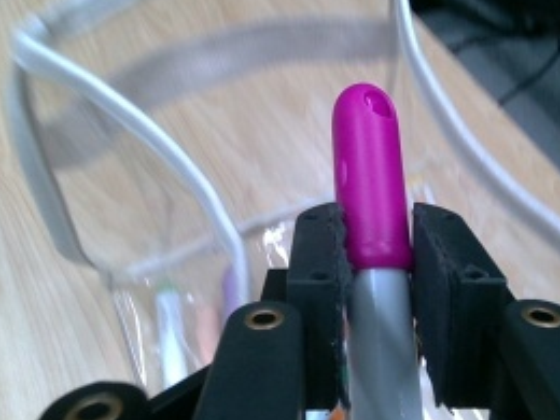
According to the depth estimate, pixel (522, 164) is 0.400 metres from the camera.
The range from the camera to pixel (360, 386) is 0.090 metres.
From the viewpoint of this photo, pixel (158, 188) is 0.369 metres away.
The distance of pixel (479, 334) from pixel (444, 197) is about 0.323 metres.
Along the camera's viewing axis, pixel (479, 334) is 0.072 metres out.
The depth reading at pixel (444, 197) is 0.376 metres.
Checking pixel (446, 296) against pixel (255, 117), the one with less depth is pixel (446, 296).
